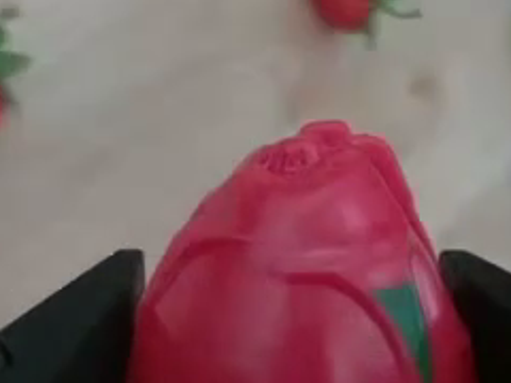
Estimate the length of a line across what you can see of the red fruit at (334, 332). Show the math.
Real size ≈ 4.3 cm
Endpoints: (135, 332), (467, 332)
Size in pixels = 467 − 135 = 332 px
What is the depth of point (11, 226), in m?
0.230
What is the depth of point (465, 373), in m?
0.088
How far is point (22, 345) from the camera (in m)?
0.073
